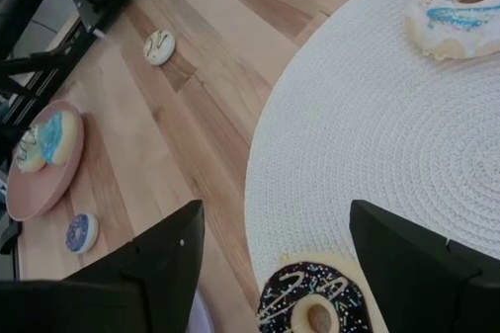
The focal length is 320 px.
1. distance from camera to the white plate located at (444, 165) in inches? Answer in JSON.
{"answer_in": 8.1}
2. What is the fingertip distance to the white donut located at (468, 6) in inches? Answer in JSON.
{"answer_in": 7.5}
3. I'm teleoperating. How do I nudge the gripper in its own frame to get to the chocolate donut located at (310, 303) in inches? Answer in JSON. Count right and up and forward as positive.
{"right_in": 1.1, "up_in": -3.9, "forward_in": 2.4}
